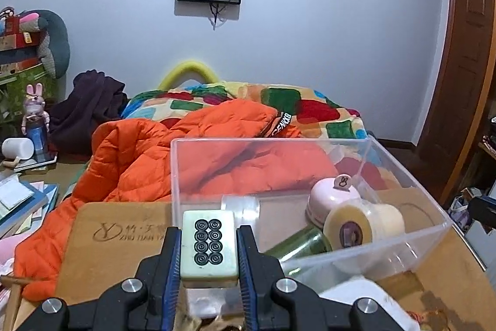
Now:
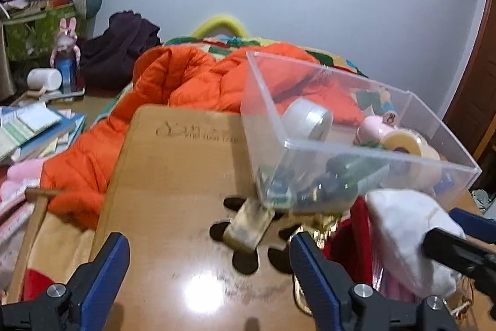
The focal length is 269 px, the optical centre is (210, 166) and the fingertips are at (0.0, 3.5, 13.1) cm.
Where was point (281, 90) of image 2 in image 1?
[213, 171]
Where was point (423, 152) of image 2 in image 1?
[373, 226]
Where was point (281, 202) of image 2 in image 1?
[204, 314]
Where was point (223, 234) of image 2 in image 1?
out of view
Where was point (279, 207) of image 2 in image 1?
[205, 316]
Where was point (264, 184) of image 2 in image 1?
[188, 296]
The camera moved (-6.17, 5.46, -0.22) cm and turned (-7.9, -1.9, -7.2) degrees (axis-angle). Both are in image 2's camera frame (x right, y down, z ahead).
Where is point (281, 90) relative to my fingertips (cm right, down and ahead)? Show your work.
Same point in image 1: (213, 171)
Lens distortion: too large to triangulate
Depth ≈ 30.0 cm
Right of the camera ≈ 8.3 cm
Down from the camera ≈ -8.9 cm
Offset = (right, down, depth) − fingertips = (8.3, -8.9, 30.0) − (0.0, 3.5, 13.1) = (8.3, -12.4, 16.9) cm
Between the fingers? no
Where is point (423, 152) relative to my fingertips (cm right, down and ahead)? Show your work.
Same point in image 1: (373, 226)
Lens distortion: too large to triangulate
Depth ≈ 19.3 cm
Right of the camera ≈ 19.8 cm
Down from the camera ≈ -1.3 cm
Offset = (right, down, depth) − fingertips = (19.8, -1.3, 19.3) − (0.0, 3.5, 13.1) = (19.8, -4.8, 6.2) cm
Between the fingers? no
